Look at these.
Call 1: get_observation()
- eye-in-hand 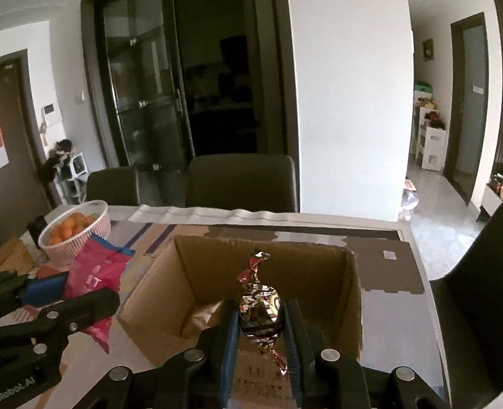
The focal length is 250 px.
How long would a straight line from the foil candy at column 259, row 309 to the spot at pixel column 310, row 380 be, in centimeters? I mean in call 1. 4.5 centimetres
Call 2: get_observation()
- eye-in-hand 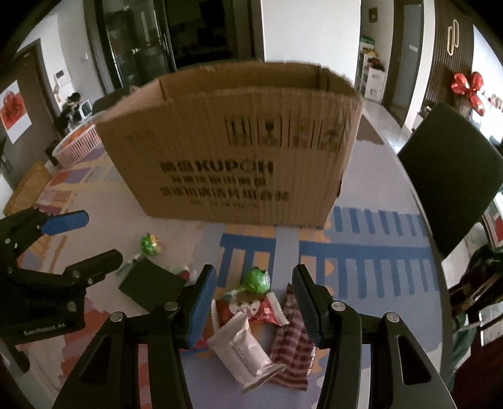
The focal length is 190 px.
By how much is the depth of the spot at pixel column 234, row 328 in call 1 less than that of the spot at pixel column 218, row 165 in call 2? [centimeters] 6.5 centimetres
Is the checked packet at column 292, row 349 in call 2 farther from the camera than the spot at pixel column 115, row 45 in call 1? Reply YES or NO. NO
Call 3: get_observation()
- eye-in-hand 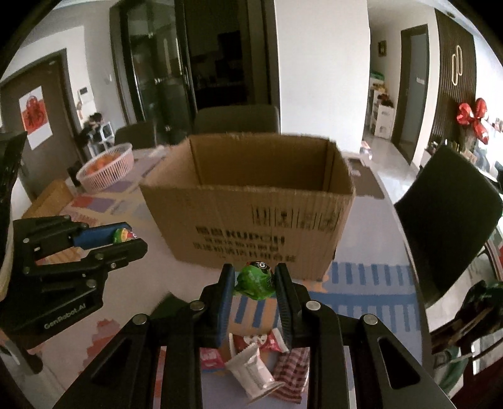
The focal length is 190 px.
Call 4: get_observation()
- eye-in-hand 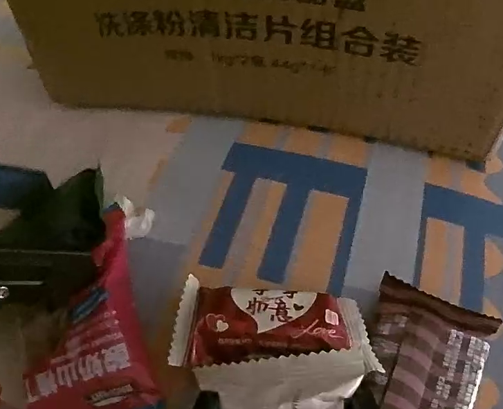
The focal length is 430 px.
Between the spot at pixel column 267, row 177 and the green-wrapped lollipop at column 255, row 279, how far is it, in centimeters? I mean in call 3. 23.2 centimetres
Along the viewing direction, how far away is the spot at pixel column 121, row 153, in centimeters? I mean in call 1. 187.6 centimetres
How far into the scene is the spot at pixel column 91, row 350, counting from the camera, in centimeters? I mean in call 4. 12.4 centimetres
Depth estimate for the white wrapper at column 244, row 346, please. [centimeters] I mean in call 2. 12.5 centimetres
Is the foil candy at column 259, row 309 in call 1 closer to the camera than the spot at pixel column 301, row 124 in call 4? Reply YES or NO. YES
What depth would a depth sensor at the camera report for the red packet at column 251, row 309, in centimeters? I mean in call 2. 15.1 centimetres
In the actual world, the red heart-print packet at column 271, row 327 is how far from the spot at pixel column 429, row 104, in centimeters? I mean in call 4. 10.9 centimetres
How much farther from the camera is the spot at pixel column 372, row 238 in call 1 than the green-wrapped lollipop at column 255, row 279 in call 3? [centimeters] 41.1 centimetres
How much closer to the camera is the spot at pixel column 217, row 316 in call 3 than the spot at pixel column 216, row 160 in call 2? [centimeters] 7.8 centimetres
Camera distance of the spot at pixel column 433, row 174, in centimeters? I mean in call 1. 271.5 centimetres
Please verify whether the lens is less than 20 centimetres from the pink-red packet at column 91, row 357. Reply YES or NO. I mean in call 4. YES
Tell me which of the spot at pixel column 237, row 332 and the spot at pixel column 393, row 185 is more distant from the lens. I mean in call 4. The spot at pixel column 393, row 185
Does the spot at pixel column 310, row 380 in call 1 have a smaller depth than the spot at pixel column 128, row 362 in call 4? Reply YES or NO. YES
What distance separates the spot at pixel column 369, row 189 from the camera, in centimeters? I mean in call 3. 40.5 centimetres
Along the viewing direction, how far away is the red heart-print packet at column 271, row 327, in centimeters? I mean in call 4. 12.1 centimetres
